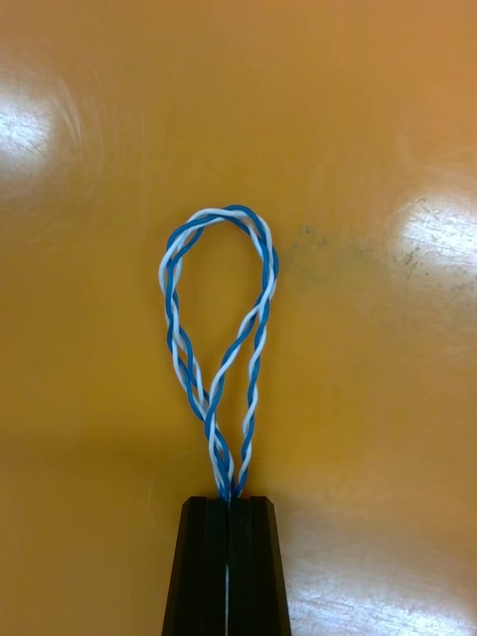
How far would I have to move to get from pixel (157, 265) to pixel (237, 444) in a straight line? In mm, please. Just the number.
46
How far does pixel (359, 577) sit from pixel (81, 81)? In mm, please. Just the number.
135
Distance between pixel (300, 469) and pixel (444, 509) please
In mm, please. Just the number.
39
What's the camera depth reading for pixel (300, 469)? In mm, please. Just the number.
96
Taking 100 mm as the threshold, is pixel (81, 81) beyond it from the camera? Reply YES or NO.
NO
